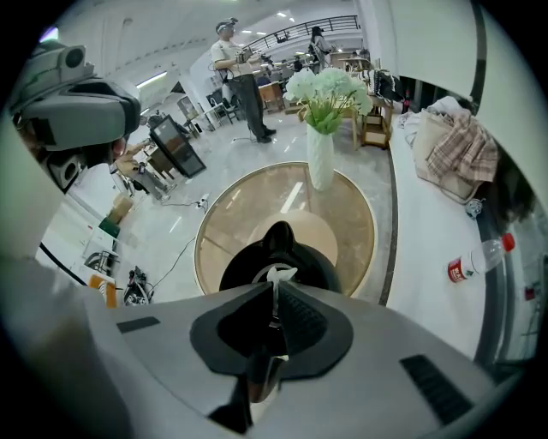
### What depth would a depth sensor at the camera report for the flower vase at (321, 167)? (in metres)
around 0.32 m

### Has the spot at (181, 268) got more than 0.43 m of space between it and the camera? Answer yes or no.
yes

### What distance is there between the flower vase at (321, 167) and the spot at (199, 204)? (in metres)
around 1.49 m

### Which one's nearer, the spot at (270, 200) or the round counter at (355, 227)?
the round counter at (355, 227)

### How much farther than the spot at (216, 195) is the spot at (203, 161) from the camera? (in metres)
around 0.83 m

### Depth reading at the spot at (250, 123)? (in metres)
around 1.64 m

